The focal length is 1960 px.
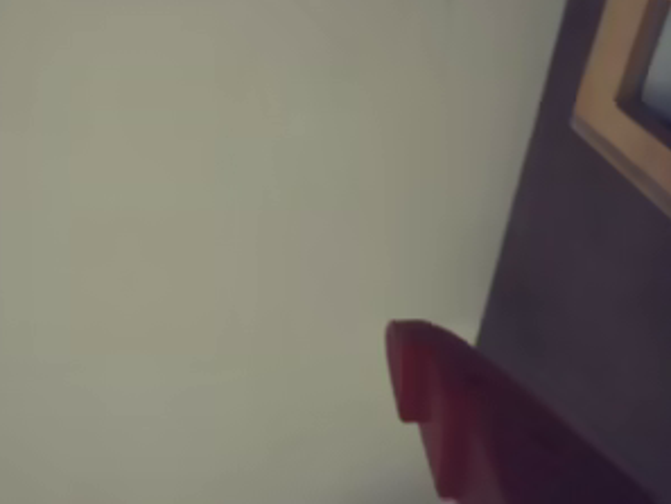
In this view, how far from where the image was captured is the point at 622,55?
64.4 cm

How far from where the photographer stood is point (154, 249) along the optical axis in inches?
26.92

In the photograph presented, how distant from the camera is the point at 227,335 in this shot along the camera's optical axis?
2.344ft

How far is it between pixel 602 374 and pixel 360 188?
110 mm

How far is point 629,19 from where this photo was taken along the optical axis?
63.8 centimetres

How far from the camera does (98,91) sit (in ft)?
2.10

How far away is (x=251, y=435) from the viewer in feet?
2.45

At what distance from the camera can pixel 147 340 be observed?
2.321ft

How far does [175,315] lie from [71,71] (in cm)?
11.1

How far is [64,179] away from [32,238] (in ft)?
0.09

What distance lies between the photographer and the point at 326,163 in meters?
0.68

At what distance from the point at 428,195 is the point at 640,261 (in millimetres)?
79

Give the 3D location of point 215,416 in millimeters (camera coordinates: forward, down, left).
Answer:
(737, 62, 45)

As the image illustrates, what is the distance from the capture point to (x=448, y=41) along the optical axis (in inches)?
26.16

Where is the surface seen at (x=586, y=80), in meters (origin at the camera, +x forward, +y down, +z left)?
(0.668, -0.059, -0.085)

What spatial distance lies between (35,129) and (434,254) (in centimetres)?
16.0

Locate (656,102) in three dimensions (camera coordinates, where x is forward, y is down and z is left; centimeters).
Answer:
(64.8, -4.9, -10.5)

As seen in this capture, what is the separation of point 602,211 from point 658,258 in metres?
0.03
